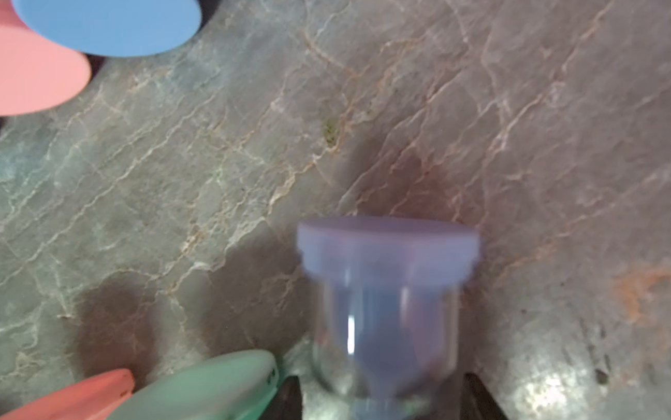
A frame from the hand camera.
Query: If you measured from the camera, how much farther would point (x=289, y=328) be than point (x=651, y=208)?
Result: About 3.1 centimetres
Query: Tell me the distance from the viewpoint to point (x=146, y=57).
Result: About 13.1 centimetres
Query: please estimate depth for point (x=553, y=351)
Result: About 9.8 centimetres
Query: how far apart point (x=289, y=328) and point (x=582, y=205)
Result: About 9.8 centimetres
